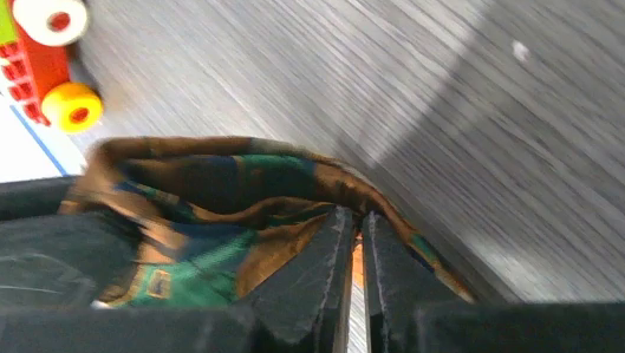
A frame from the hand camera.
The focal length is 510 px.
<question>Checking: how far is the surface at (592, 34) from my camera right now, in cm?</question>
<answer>Roughly 8.1 centimeters</answer>
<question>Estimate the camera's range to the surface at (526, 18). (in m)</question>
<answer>Roughly 0.088 meters</answer>
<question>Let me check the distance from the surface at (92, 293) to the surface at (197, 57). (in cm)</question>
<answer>Roughly 9.8 centimeters</answer>
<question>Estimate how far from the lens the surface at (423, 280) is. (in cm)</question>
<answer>Roughly 8.9 centimeters</answer>
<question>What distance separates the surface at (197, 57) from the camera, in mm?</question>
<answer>Roughly 188 millimeters</answer>
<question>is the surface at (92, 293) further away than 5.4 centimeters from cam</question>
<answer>Yes</answer>
